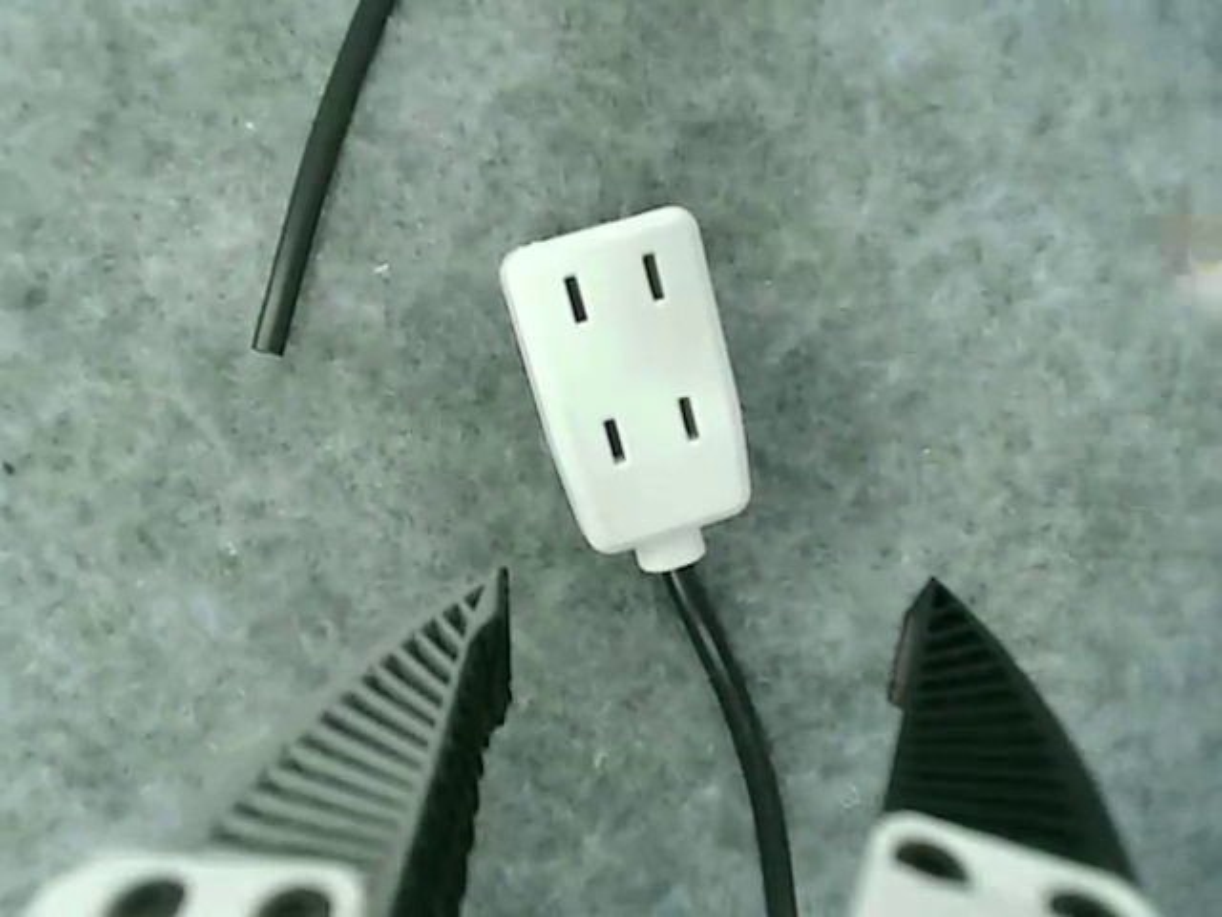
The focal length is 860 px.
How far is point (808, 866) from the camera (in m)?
0.159
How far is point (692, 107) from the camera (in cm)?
15.2
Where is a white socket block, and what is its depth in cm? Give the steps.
Position in the image: (629, 383)
Endpoints: (592, 228), (682, 566)
Size in the image = √((682 − 592)² + (566 − 228)²) = 350 px
True size ≈ 5.7 cm
Distance = focal length × true size ÷ size in the image = 860 × 5.7 ÷ 350 = 14.0 cm
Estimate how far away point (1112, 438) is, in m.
0.164
